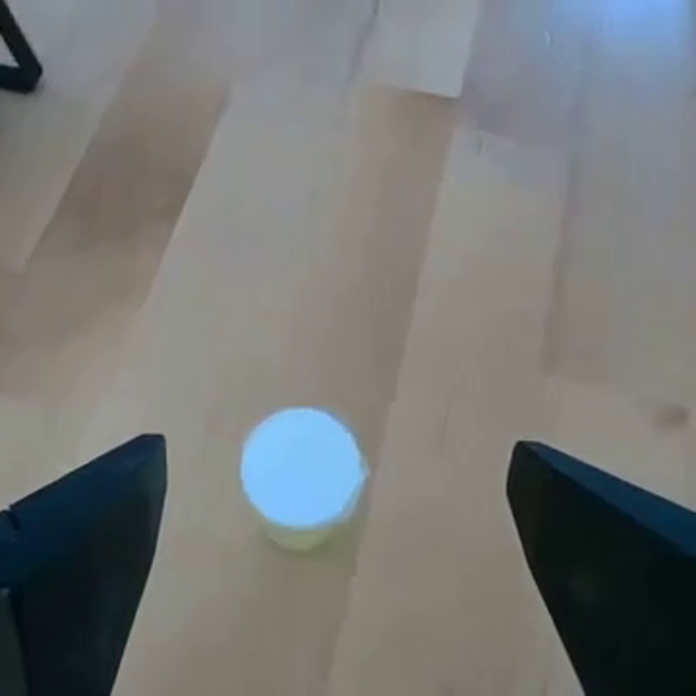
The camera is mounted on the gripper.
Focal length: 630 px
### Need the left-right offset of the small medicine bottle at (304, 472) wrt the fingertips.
5 millimeters to the left.

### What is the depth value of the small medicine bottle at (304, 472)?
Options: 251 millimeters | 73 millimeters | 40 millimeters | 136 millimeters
136 millimeters

